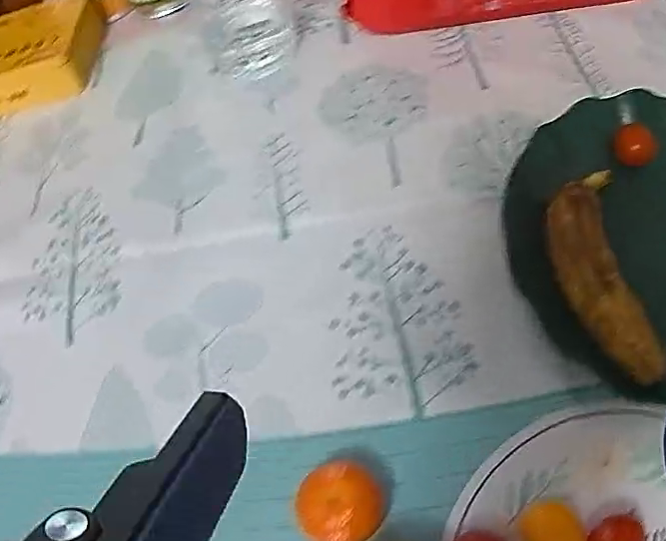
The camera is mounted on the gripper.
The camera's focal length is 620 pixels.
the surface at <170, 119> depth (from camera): 18.9 inches
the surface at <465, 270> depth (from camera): 14.9 inches
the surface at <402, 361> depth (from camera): 14.0 inches
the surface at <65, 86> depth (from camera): 19.8 inches
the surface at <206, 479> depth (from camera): 4.0 inches
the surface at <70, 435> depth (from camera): 14.3 inches
